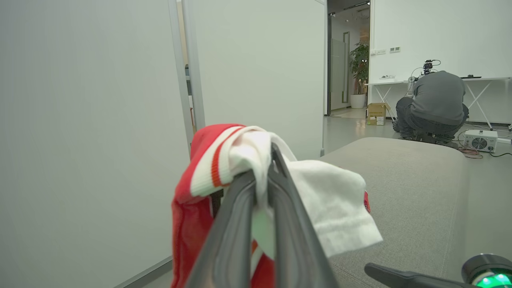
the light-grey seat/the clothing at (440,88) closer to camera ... light-grey seat
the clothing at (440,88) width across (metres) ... 0.44
